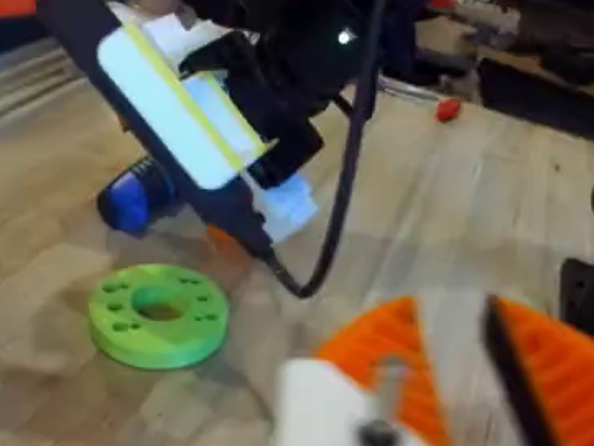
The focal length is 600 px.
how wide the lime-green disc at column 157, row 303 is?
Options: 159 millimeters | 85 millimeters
85 millimeters
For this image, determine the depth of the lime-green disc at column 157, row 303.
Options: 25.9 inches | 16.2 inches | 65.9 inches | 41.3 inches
16.2 inches
